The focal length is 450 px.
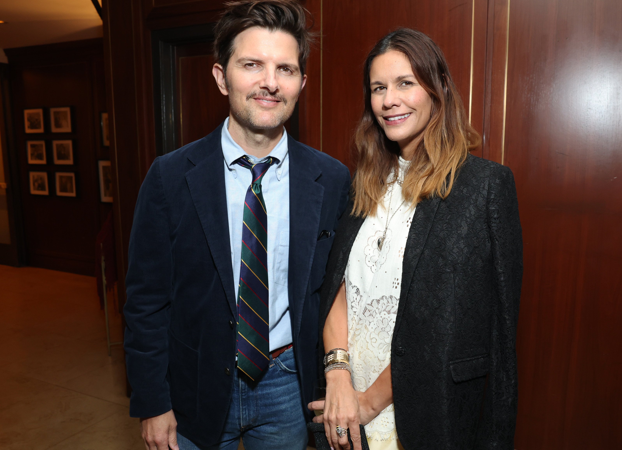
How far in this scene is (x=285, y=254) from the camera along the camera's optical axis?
4.99 ft

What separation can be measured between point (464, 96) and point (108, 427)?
295 cm

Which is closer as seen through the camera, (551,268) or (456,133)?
(456,133)

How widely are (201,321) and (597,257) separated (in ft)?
5.95

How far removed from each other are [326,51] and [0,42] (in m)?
6.38

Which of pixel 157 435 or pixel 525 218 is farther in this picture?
pixel 525 218

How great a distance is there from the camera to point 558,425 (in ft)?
7.33

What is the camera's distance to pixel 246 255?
142cm

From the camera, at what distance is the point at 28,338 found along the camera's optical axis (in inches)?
175

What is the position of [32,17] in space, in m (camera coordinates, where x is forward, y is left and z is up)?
(5.41, 3.27, 2.44)

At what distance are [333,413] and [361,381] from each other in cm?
15

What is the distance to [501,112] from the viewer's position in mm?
2170

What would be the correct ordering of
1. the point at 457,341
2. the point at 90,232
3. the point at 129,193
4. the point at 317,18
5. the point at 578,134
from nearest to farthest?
the point at 457,341 → the point at 578,134 → the point at 317,18 → the point at 129,193 → the point at 90,232

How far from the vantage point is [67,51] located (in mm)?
6483

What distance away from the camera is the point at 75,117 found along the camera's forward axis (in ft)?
21.7

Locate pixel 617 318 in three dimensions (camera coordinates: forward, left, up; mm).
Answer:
(2080, -1429, -436)

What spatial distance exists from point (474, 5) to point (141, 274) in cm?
190

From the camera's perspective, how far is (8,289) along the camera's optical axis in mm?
6096

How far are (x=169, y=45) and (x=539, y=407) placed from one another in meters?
2.96

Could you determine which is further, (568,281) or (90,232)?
(90,232)

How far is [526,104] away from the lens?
6.96 ft

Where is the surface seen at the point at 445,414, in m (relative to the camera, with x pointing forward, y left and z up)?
(1.28, -0.38, -0.54)

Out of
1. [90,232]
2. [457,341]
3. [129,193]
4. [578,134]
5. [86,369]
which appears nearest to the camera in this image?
[457,341]
